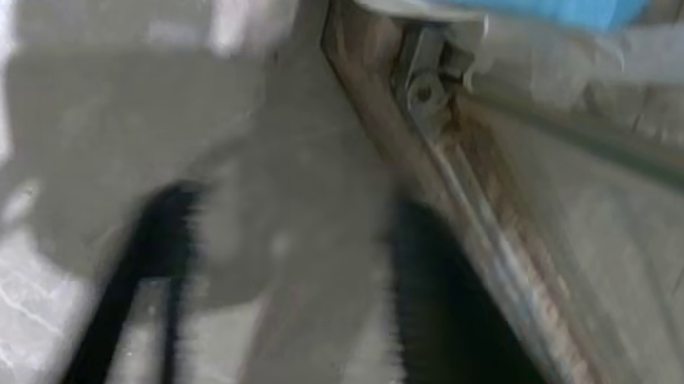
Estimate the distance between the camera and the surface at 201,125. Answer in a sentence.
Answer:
The distance between the lens and the surface at 201,125 is 401 mm.
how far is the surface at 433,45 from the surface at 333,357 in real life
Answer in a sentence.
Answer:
distance from the surface at 333,357 to the surface at 433,45 is roughly 209 mm
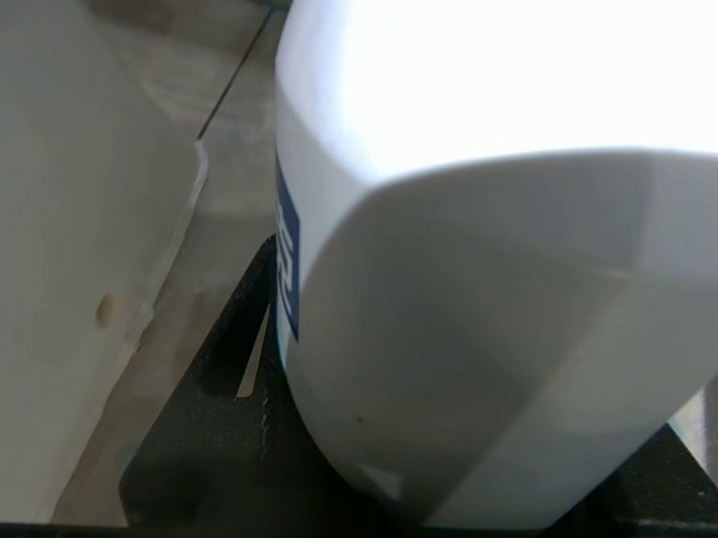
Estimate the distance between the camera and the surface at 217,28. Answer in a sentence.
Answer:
The distance between the lens and the surface at 217,28 is 375 mm.
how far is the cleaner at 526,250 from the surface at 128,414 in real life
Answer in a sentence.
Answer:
distance from the surface at 128,414 to the cleaner at 526,250 is roughly 257 mm
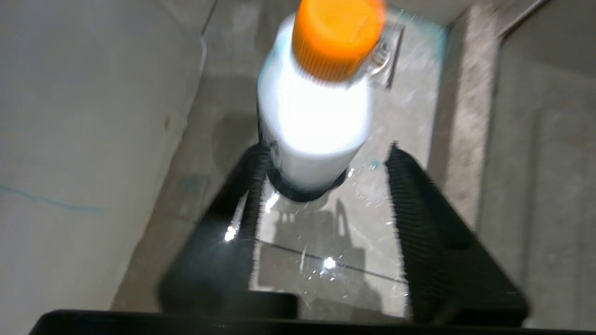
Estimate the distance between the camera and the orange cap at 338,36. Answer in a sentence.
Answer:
The distance between the lens and the orange cap at 338,36 is 99 mm.
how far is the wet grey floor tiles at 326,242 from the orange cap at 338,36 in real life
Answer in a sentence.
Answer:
distance from the orange cap at 338,36 to the wet grey floor tiles at 326,242 is roughly 283 mm
